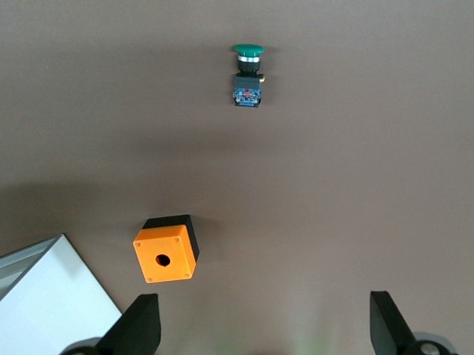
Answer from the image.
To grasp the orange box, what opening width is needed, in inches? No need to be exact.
About 4 inches.

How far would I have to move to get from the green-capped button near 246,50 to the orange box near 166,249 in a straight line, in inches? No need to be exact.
About 12 inches.

